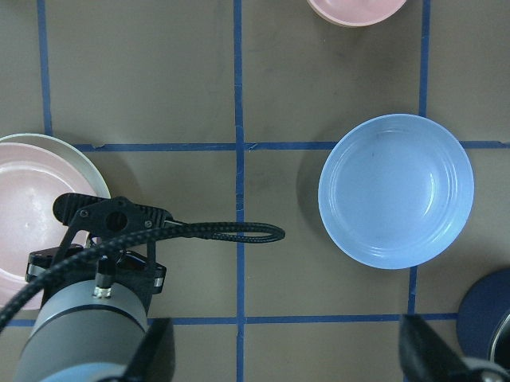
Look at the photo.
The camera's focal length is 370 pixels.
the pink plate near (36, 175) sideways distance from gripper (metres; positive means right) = -0.299
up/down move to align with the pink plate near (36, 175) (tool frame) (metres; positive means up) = +0.042
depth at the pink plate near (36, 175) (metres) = 0.479
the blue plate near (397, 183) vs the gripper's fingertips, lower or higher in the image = higher
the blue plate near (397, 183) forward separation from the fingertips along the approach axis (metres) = 0.337
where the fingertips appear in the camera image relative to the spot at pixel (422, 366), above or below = above
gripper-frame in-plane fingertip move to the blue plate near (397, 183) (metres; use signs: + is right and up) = [+0.173, +0.031]
